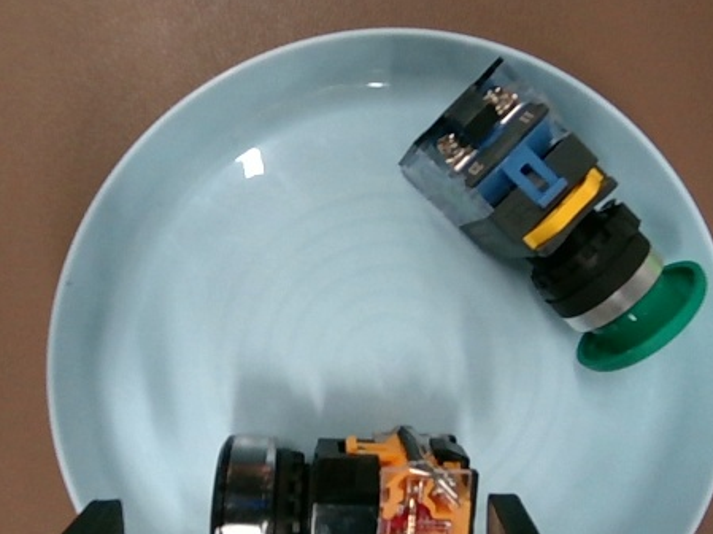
> In this image, which way should the gripper move vertically to get closer to the blue plate near 153,285? Answer up or down.
up
> With respect to the green switch near 548,231, is the orange switch near 353,510 on the right or the left as seen in the photo?
left
> which way should the gripper go, right or left, to give the blue plate near 153,285 more room?
right
> i'm wondering: would 3.2 cm forward take the fingertips past the blue plate near 153,285?
yep
> Down or up in the picture: which way must the orange switch near 353,510 go to end up at the blue plate near 153,285?
up
